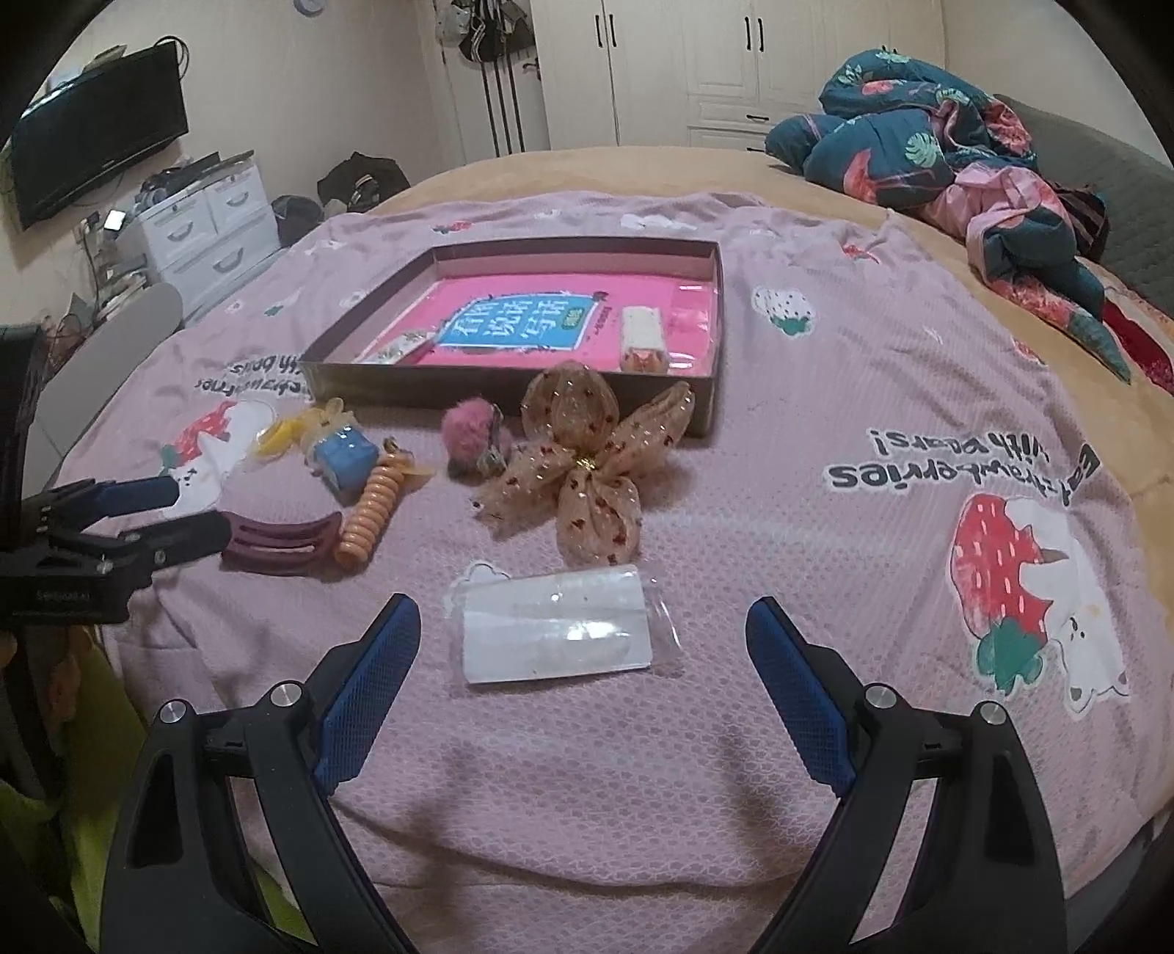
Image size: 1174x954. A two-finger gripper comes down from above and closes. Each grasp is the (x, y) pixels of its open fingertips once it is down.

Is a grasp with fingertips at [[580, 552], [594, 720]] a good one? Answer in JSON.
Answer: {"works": false, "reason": "blocked"}

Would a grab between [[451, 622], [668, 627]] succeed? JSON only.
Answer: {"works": true}

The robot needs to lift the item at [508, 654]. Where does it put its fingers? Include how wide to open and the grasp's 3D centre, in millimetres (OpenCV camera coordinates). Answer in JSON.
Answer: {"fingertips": [[455, 613], [668, 637]], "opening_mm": 87, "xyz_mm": [-11, 56, 168]}

